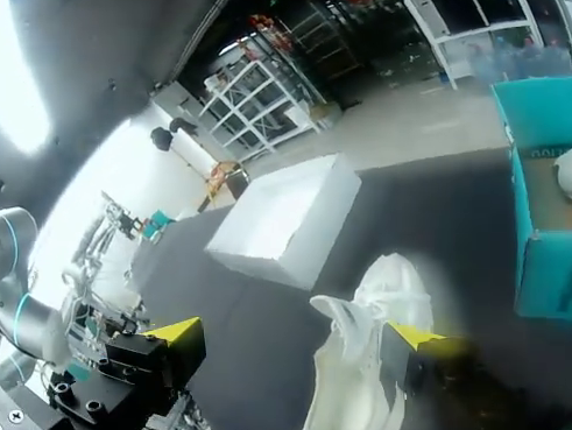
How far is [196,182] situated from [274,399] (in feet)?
15.596

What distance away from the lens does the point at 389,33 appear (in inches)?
129.40

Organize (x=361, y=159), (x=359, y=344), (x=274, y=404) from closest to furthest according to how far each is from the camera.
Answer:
(x=359, y=344) → (x=274, y=404) → (x=361, y=159)

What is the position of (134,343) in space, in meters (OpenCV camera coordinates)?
(-0.055, 0.044, 0.066)

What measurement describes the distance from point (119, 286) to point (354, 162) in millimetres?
4062

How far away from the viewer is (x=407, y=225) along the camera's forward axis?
0.393m

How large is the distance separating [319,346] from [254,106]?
4.485m

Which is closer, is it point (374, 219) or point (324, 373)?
point (324, 373)

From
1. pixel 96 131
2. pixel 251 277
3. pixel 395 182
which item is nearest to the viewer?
pixel 395 182

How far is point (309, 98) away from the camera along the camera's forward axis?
3.246m

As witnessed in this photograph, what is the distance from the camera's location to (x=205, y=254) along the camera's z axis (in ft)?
3.216

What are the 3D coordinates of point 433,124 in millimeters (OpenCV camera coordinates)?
(1329, -861, 1843)

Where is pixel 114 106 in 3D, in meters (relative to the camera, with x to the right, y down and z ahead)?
(-3.354, -2.196, 3.624)

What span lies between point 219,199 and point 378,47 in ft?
14.029

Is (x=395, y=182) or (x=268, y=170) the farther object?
(x=268, y=170)

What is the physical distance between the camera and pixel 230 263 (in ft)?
2.173

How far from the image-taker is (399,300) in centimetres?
24.9

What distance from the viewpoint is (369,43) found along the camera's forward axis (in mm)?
3672

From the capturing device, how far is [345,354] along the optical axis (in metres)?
0.178

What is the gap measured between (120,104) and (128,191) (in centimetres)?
182.9

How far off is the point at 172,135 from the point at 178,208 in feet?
4.762

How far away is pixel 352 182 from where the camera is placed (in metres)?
0.545

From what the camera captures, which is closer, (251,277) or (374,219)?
(374,219)
